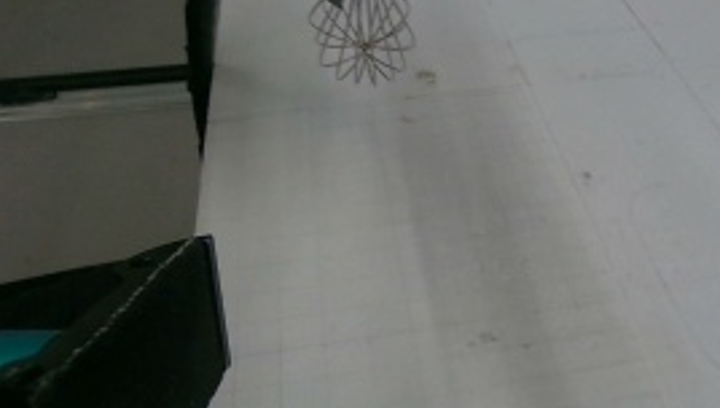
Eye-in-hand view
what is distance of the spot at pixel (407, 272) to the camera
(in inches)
13.5 inches, roughly.
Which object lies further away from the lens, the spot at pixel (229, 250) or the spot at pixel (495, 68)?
The spot at pixel (495, 68) is further away.
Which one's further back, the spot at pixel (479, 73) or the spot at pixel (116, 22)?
I think the spot at pixel (116, 22).
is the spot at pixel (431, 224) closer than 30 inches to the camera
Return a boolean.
true
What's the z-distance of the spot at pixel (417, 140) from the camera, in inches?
The camera is 16.6 inches from the spot at pixel (417, 140).
